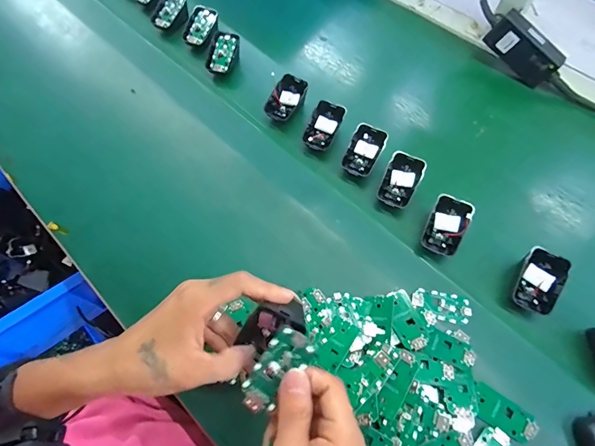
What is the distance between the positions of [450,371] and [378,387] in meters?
0.076

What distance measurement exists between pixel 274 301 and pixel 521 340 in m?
0.399

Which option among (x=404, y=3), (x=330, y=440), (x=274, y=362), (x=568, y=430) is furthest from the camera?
(x=404, y=3)

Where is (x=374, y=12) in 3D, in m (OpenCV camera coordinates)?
(0.176, -0.481, 0.788)

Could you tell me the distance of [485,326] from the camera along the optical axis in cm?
51.9

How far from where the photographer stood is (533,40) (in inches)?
20.28

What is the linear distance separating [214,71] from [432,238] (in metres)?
0.418

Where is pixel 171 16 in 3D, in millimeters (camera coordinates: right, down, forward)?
(-222, -366, 609)

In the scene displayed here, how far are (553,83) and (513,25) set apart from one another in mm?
115

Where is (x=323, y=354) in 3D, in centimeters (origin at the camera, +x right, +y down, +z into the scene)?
(2.7, 13.6, 35.5)

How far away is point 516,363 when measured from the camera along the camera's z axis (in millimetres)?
465

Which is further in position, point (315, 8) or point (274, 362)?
point (315, 8)

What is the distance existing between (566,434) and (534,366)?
0.115 m

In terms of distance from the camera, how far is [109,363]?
0.246 metres

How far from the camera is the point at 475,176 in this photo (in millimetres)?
632

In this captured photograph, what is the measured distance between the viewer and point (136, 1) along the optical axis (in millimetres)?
638

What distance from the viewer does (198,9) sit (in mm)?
587

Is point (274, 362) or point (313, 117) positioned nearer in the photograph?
point (274, 362)

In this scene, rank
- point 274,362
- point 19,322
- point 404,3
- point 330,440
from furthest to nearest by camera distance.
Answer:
point 404,3 > point 19,322 > point 274,362 > point 330,440

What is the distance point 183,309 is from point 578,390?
0.445m

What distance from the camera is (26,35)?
62.4 centimetres

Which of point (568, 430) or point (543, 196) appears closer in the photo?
point (568, 430)

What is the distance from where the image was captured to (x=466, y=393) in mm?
341
